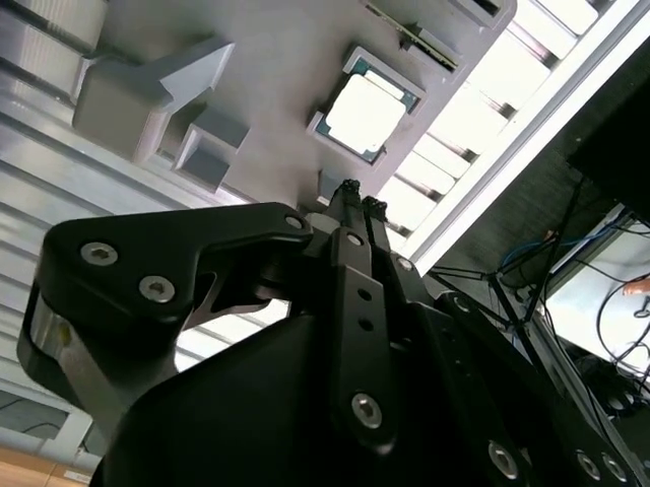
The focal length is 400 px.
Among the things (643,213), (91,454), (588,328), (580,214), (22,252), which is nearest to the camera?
(22,252)

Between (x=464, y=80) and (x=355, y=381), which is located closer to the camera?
(x=355, y=381)

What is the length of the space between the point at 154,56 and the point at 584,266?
133.5 cm

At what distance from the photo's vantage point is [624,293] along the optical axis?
4.185ft

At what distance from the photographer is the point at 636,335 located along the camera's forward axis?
1380mm

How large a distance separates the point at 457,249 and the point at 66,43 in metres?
1.276

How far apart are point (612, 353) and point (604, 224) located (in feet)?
2.308

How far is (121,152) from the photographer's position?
0.505ft

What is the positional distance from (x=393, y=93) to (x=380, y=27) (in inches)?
1.60

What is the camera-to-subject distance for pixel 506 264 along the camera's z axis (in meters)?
1.255

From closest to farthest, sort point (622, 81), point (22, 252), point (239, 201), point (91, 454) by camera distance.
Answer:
point (239, 201)
point (22, 252)
point (91, 454)
point (622, 81)

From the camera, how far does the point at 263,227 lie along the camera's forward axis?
105 millimetres

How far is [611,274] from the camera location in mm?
1235

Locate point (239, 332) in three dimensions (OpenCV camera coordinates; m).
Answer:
(-0.085, 0.091, 0.406)

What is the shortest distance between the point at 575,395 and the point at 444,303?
118.0cm

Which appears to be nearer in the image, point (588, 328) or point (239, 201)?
point (239, 201)

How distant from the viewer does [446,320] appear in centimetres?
9.9

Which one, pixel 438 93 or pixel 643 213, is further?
pixel 643 213

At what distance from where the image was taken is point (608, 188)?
40.39 inches

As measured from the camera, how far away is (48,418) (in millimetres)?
877

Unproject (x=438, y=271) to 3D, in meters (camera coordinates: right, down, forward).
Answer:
(0.361, 0.094, 1.268)

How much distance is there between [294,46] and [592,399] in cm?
115.0

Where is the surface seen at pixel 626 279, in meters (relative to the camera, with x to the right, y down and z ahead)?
(0.946, 0.119, 1.244)
